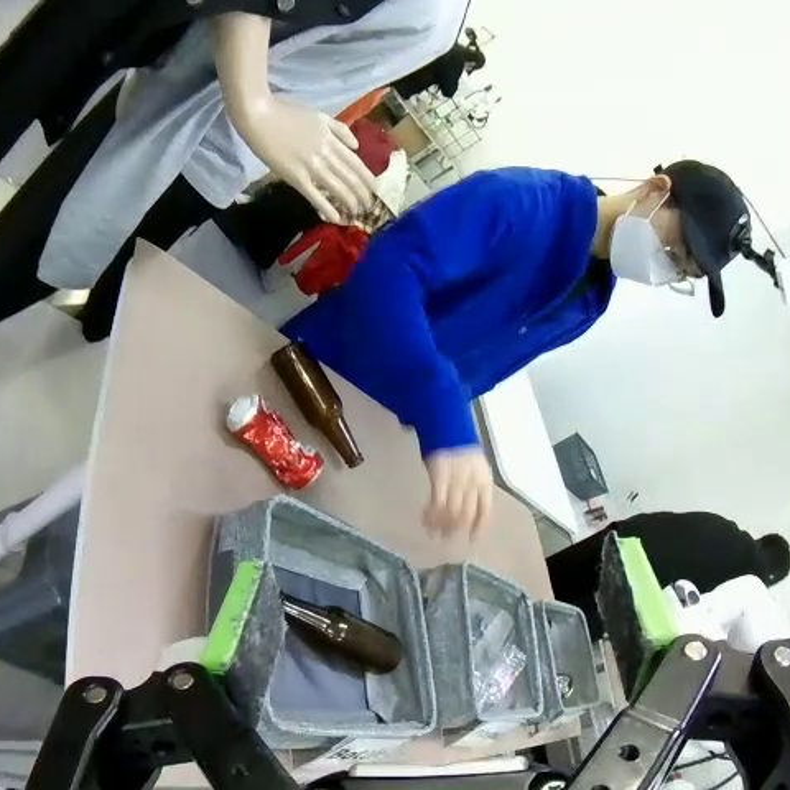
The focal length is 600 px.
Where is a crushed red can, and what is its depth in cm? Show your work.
Pixel: (295, 464)
Edges: (234, 402), (312, 480)
Size in the image = sqrt((312 - 234)**2 + (480 - 402)**2) = 110 px
True size ~ 12.7 cm
Distance from the camera = focal length * true size / size in the image = 600 * 12.7 / 110 = 69.3 cm
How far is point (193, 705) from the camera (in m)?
0.09
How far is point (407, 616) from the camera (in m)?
0.70
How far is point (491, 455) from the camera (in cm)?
152.3
